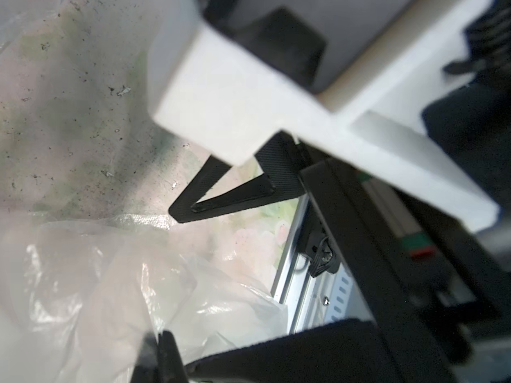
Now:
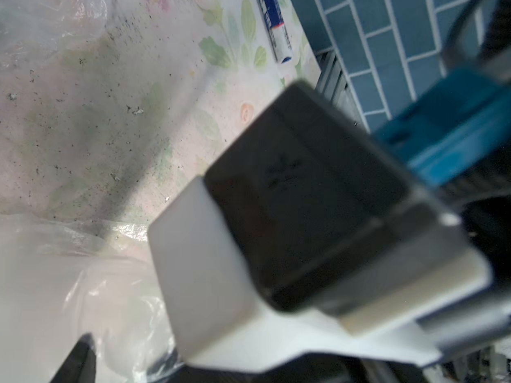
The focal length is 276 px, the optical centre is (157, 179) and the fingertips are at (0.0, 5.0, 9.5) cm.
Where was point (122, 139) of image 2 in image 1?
[108, 128]
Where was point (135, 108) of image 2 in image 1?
[120, 87]
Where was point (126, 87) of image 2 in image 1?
[104, 65]
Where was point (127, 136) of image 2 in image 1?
[115, 123]
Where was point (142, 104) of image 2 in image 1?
[127, 81]
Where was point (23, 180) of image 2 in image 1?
out of view
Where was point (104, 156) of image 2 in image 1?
[89, 153]
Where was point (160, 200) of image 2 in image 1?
[166, 189]
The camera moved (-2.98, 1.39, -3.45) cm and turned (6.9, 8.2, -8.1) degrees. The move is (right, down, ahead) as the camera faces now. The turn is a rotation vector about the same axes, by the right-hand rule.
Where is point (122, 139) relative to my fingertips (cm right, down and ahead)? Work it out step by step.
In image 1: (108, 128)
Lens distortion: small
Corrected for the turn = (108, 128) rotated by (-6.9, -8.2, 8.1) degrees = (73, 151)
Shift in x = 73 - 122 = -49 px
Pixels from centre = 73 - 157 = -84 px
Depth = (focal length * move right - pixels from centre * move ahead) / shift = (276 * (-2.98) - (-84) * (-3.45)) / (-49) = (-822.48 - 289.8) / (-49) = -1112.28 / (-49) = 22.7 cm
Right of the camera ~ -2.9 cm
Down from the camera ~ -3.1 cm
From the fingertips = (right, down, depth) - fingertips = (-2.9, -3.1, 22.7) - (0.0, 5.0, 9.5) = (-2.9, -8.1, 13.2) cm
Between the fingers? no
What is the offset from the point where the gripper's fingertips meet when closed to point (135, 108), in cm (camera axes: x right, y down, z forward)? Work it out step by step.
In image 1: (120, 87)
Lens distortion: small
Corrected for the turn = (120, 87) rotated by (-6.9, -8.2, 8.1) degrees = (92, 114)
Shift in x = 92 - 135 = -43 px
Pixels from centre = 92 - 157 = -65 px
Depth = (focal length * move right - pixels from centre * move ahead) / shift = (276 * (-2.98) - (-65) * (-3.45)) / (-43) = (-822.48 - 224.25) / (-43) = -1046.73 / (-43) = 24.3 cm
Right of the camera ~ -2.0 cm
Down from the camera ~ -5.9 cm
From the fingertips = (right, down, depth) - fingertips = (-2.0, -5.9, 24.3) - (0.0, 5.0, 9.5) = (-2.0, -10.9, 14.8) cm
Between the fingers? no
